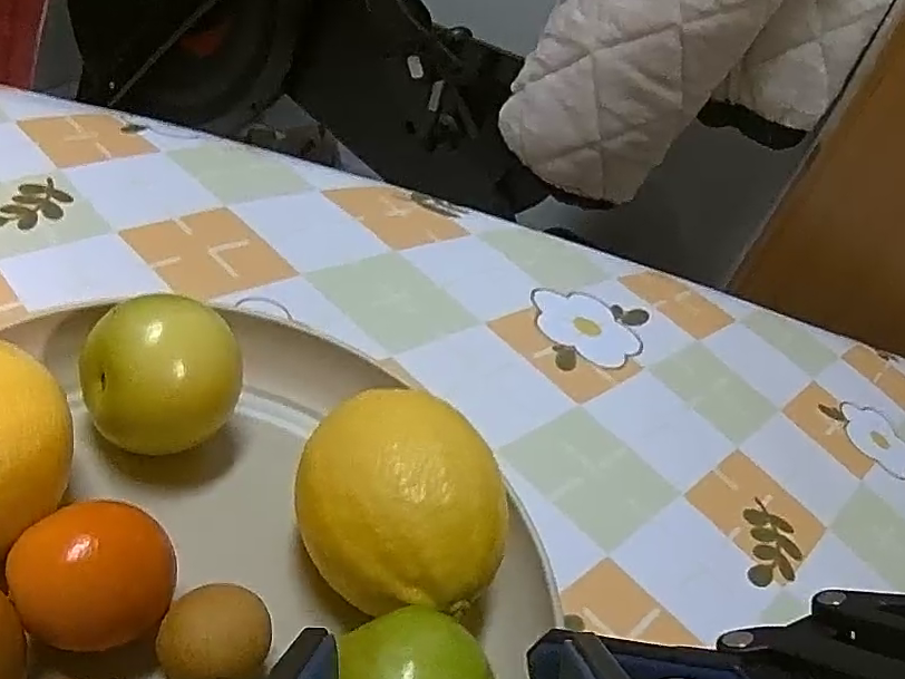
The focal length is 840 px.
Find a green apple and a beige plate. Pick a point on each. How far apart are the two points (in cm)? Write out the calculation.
Green apple: pixel (159, 366), depth ~ 21.2 cm
Beige plate: pixel (221, 501), depth ~ 23.3 cm
Difference in the image plane ~ 3.9 cm
Depth difference = 23.3 - 21.2 = 2.1 cm
Distance = sqrt(difference in the image plane**2 + depth difference**2) = sqrt(3.9**2 + 2.1**2) = 4.4 cm
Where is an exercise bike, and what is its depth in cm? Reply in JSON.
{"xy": [202, 8], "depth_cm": 99.0}
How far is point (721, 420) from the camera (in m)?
0.362
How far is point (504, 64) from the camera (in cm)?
90.0
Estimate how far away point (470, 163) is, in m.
1.002
